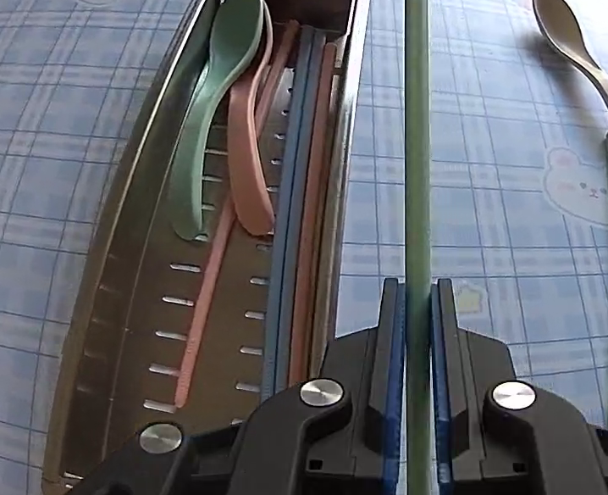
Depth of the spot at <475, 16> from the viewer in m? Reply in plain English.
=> Approximately 0.321 meters.
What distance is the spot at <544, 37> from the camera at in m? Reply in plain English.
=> Close to 0.303 meters.
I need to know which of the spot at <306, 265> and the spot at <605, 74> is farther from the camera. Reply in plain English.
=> The spot at <605, 74> lies farther out.
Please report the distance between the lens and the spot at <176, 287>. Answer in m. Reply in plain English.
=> Maybe 0.228 meters.
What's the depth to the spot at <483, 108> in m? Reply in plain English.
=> Close to 0.283 meters.
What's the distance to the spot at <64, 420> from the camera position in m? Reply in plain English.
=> Maybe 0.163 meters.
